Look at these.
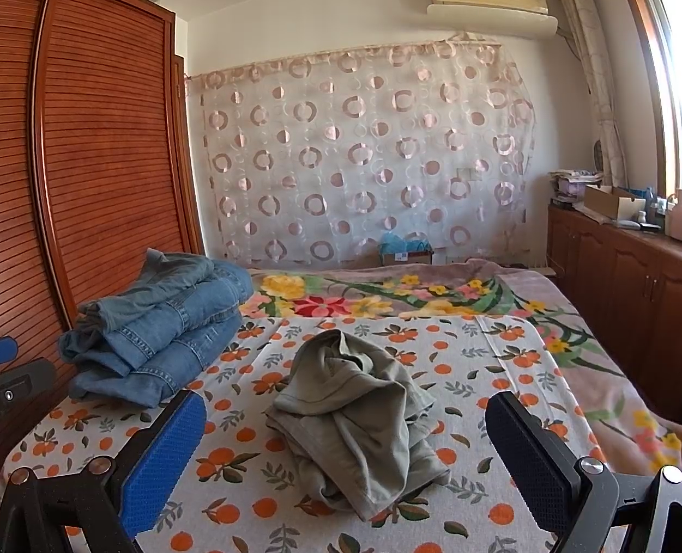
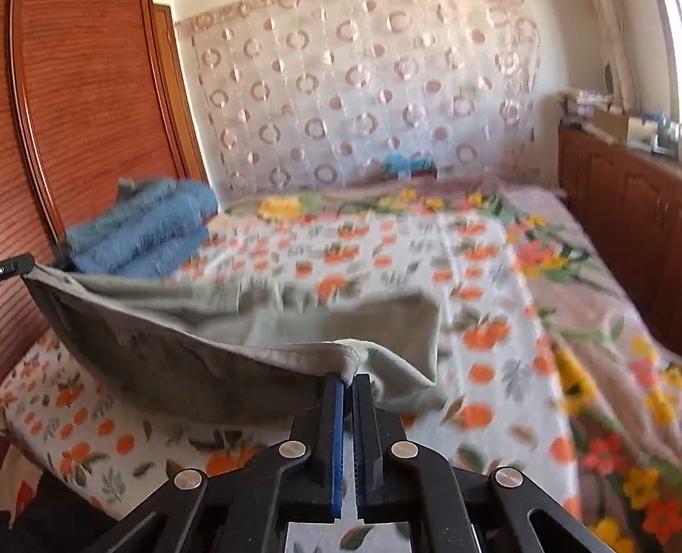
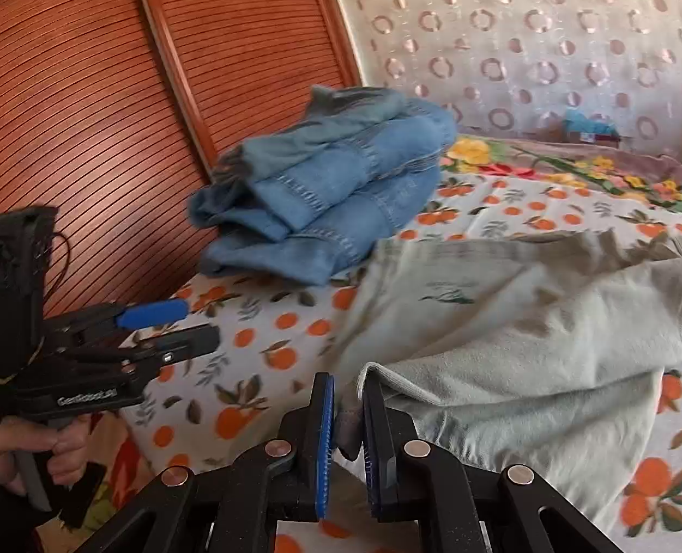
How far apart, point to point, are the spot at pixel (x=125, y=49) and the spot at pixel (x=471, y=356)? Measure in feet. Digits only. 3.1
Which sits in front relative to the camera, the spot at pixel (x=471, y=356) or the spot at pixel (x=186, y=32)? spot at pixel (x=471, y=356)
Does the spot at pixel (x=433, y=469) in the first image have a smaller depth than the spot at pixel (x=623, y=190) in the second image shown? Yes.
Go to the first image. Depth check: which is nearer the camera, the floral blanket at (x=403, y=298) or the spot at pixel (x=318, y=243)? floral blanket at (x=403, y=298)
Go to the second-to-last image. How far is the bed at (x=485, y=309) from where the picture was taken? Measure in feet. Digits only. 1.0
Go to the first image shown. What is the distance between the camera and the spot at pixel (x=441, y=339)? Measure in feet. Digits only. 1.5
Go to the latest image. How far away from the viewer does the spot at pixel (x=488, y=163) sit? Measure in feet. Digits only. 3.4
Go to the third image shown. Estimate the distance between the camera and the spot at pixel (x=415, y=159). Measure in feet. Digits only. 1.2
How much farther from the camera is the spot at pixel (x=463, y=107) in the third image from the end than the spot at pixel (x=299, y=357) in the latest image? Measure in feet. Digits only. 5.3
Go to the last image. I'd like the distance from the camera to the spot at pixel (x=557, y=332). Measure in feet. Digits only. 0.4
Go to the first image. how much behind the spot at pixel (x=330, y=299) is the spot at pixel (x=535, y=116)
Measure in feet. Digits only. 1.7
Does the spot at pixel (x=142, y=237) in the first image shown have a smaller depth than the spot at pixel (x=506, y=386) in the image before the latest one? No.
